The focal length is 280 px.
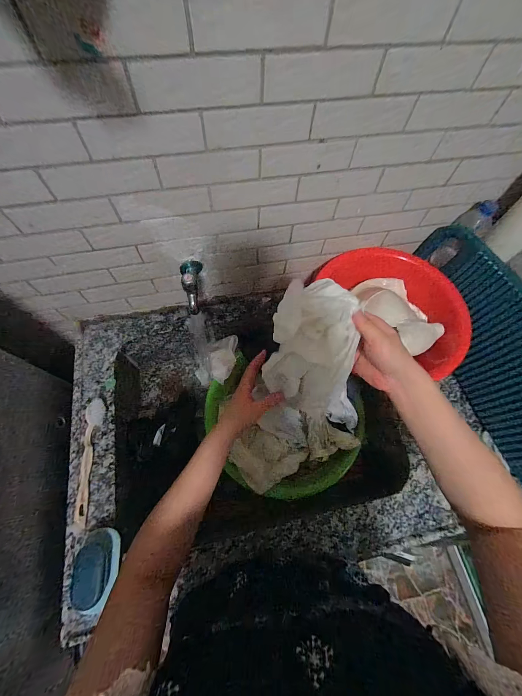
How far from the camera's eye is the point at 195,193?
0.447 m

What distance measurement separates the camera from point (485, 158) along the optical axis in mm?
507

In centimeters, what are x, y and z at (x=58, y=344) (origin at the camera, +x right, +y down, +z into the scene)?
(-53.6, -0.8, 74.7)

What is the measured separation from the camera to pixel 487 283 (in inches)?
22.01

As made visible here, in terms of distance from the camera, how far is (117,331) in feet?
2.253

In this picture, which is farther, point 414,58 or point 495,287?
point 495,287

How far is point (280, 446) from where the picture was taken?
0.694 m

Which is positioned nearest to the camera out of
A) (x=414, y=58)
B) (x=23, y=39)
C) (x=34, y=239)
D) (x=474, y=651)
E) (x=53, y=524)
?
(x=474, y=651)

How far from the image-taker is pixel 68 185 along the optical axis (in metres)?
0.401

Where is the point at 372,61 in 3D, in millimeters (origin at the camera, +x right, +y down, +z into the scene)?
(134, -347, 341)

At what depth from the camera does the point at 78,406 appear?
60.7cm

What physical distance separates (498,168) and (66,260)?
2.706 feet

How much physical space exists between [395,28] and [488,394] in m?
0.628

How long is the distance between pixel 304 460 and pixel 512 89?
758 millimetres

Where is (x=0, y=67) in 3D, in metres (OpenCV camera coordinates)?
(-0.265, -0.286, 0.287)

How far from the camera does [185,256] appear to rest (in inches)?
22.22

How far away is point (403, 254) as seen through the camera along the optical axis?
0.633 metres

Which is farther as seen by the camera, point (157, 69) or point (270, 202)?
point (270, 202)

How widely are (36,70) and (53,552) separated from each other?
2.402 feet

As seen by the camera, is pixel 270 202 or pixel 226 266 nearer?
pixel 270 202

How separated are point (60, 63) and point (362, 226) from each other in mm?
515

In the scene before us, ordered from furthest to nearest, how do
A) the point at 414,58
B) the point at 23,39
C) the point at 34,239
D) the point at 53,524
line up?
the point at 53,524
the point at 34,239
the point at 414,58
the point at 23,39

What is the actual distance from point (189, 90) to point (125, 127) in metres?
0.092
